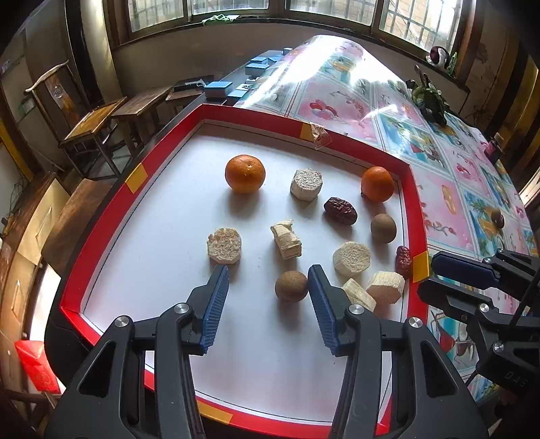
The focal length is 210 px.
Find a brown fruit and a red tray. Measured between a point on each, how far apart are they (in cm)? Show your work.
Brown fruit: pixel (291, 286), depth ~ 11.9 cm
Red tray: pixel (101, 233), depth ~ 13.1 cm
Difference in the image plane ~ 15.3 cm
Depth difference = 13.1 - 11.9 = 1.2 cm
Straight-line distance = sqrt(difference in the image plane**2 + depth difference**2) = sqrt(15.3**2 + 1.2**2) = 15.3 cm
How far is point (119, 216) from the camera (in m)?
0.15
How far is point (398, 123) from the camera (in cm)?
30.6
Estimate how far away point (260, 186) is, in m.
0.17
